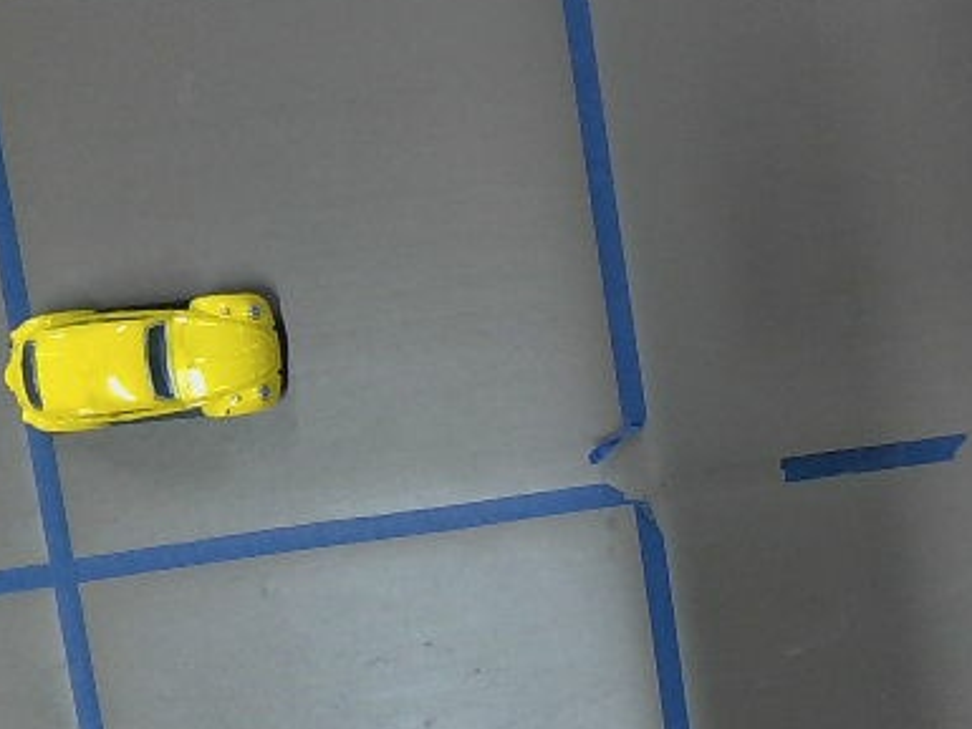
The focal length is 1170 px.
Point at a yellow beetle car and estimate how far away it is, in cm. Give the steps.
Pixel: (84, 372)
Edge pixels: (5, 375), (282, 351)
Size in pixels = √((282 − 5)² + (375 − 351)²) = 278 px
True size ≈ 10.8 cm
Depth = focal length × true size ÷ size in pixels = 1170 × 10.8 ÷ 278 = 45.5 cm
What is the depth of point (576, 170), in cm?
47.2
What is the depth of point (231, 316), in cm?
46.0
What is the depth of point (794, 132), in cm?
46.9
